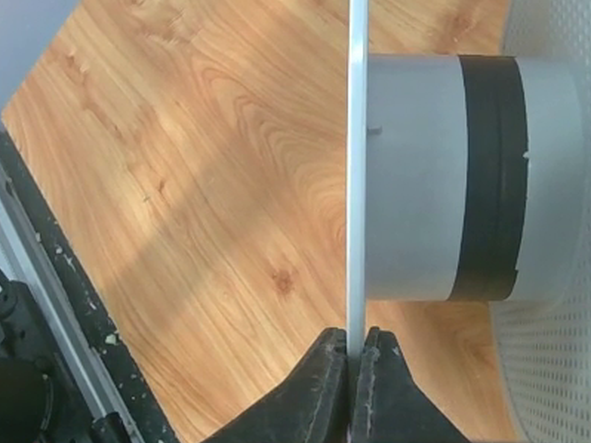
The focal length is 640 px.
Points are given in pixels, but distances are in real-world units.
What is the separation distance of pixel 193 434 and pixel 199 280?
0.094m

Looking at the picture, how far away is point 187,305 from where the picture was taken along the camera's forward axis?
16.18 inches

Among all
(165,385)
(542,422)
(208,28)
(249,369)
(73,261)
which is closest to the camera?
(542,422)

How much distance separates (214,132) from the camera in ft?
1.438

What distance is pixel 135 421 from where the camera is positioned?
1.423ft

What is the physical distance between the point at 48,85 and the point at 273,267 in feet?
0.993

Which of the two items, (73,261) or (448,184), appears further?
(73,261)

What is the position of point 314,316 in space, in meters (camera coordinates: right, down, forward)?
(0.012, 0.053, 0.353)

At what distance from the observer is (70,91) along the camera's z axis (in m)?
0.547

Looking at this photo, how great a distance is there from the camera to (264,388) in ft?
1.180

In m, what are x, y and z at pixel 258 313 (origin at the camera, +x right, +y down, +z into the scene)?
(-0.020, 0.054, 0.377)

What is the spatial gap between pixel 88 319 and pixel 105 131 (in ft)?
0.465

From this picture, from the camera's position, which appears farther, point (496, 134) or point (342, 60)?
point (342, 60)

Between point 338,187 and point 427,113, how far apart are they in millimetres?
200

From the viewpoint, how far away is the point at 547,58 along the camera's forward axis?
0.584 ft

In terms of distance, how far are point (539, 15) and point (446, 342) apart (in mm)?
166

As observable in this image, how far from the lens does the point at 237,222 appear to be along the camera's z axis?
1.328ft

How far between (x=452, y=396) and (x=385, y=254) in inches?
5.98

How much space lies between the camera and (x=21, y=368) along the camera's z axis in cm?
43.7

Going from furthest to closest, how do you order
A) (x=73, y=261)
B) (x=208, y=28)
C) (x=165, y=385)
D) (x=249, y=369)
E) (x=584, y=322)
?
(x=73, y=261) > (x=208, y=28) > (x=165, y=385) > (x=249, y=369) > (x=584, y=322)

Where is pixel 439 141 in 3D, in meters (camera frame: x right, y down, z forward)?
(0.038, -0.021, 0.165)

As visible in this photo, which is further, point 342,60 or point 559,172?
point 342,60

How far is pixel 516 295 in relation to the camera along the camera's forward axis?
177 mm
